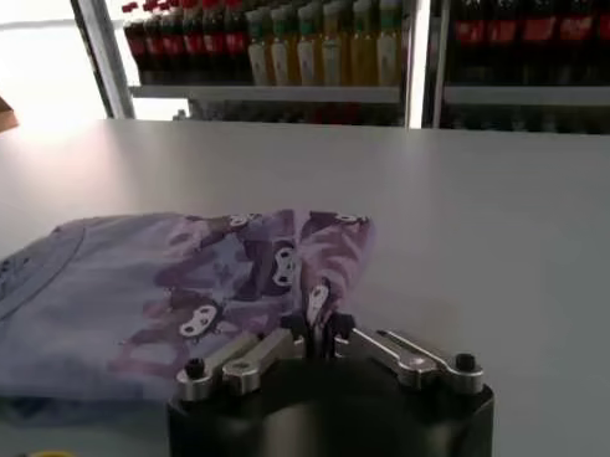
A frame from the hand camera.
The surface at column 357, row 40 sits 1046 mm from the camera.
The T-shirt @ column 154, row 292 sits 242 mm from the camera.
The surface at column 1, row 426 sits 234 mm from the camera.
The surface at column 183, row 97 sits 1319 mm from the camera.
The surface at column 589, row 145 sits 485 mm from the camera.
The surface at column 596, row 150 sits 471 mm from the camera.
